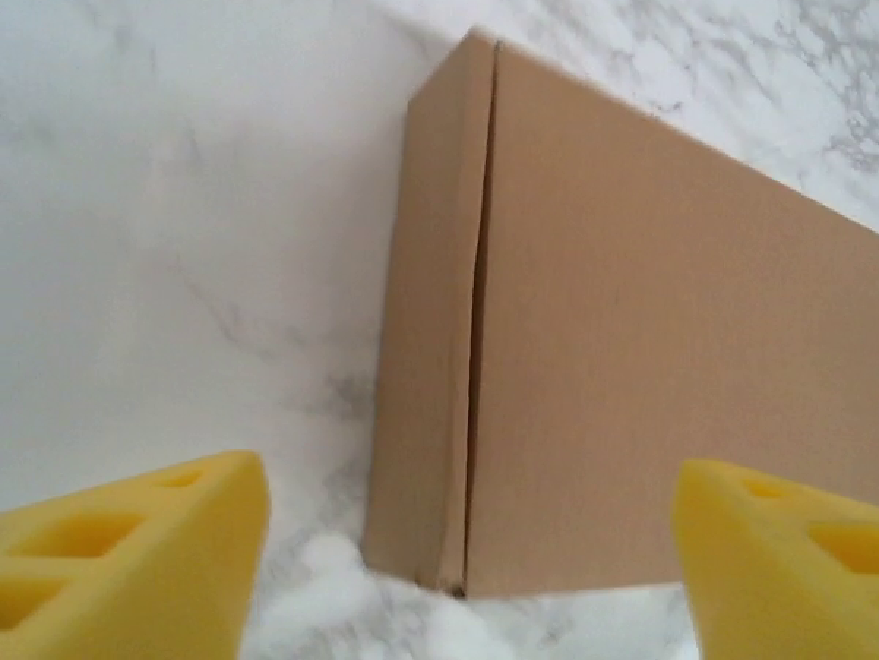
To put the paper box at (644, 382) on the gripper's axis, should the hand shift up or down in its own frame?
down
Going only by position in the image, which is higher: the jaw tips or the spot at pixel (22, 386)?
the spot at pixel (22, 386)
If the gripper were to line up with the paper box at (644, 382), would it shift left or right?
right
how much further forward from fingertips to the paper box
83 mm
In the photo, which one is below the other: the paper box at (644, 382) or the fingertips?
the fingertips
